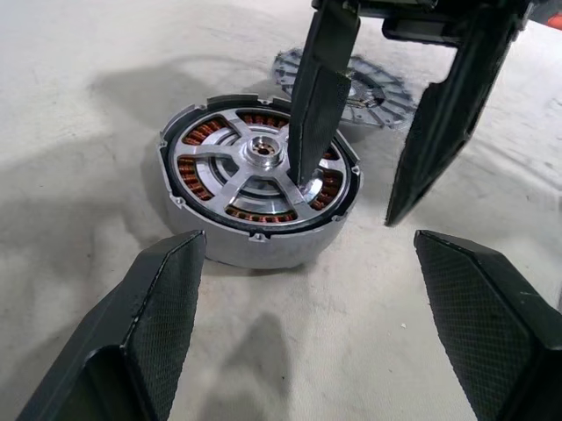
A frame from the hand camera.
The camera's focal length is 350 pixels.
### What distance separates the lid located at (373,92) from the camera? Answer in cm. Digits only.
23.5

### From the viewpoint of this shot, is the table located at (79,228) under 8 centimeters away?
No

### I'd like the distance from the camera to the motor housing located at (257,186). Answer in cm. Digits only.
15.4

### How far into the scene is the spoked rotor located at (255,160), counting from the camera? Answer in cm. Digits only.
15.7

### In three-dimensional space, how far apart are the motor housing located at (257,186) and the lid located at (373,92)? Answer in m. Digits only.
0.131

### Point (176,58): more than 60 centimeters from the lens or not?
No

